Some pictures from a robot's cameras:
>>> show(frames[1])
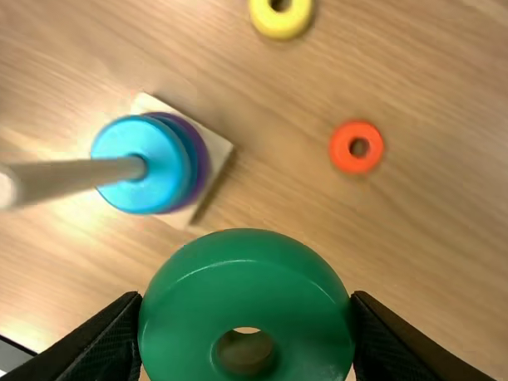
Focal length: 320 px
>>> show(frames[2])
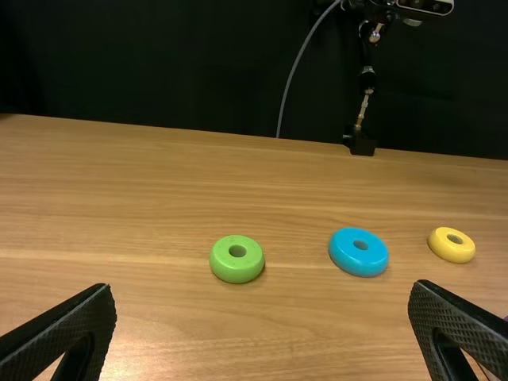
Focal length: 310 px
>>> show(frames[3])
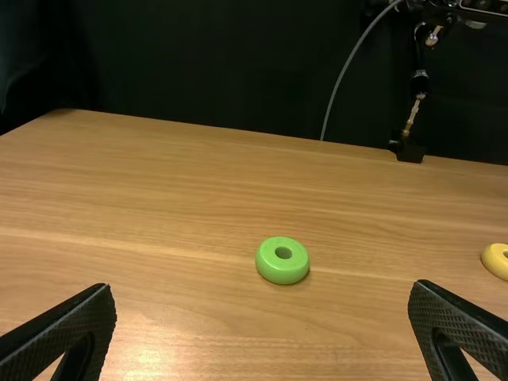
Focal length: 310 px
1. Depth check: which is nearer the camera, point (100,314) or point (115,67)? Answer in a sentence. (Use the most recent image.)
Between point (115,67) and point (100,314), the nearer to the camera turns out to be point (100,314).
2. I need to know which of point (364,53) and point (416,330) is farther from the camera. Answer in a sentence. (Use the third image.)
Comparing point (416,330) and point (364,53), the more distant object is point (364,53).
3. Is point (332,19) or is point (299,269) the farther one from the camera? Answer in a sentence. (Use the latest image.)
Of the pair point (332,19) and point (299,269), the one farther out is point (332,19).
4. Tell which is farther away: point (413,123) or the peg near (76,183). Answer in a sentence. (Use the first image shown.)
Of point (413,123) and the peg near (76,183), the more distant from the viewpoint is point (413,123).
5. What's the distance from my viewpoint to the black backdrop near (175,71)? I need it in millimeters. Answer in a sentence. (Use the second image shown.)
The black backdrop near (175,71) has a depth from the camera of 645 mm.
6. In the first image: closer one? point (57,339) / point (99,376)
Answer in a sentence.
Comparing point (57,339) and point (99,376), the smaller distance from the camera belongs to point (99,376).
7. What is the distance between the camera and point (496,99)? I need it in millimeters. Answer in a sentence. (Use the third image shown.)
Seen from the camera, point (496,99) lies at a depth of 663 mm.
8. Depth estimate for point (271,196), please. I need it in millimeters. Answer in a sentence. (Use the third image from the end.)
The range from the camera to point (271,196) is 281 mm.
